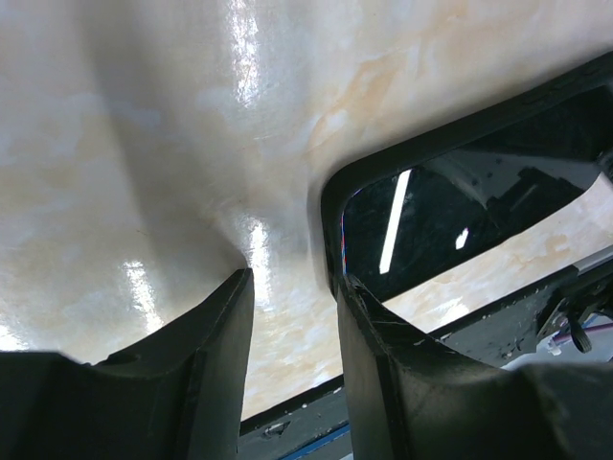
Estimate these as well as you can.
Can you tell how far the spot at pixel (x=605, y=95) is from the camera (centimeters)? 16.8 centimeters.
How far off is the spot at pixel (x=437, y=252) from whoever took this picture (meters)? 0.184 meters.
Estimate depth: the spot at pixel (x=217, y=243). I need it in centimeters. 13.5 centimeters.
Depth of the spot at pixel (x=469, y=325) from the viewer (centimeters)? 29.5 centimeters.
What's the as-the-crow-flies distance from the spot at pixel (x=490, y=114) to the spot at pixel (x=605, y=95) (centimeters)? 5.6 centimeters.
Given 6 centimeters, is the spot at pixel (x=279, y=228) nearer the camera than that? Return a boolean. False
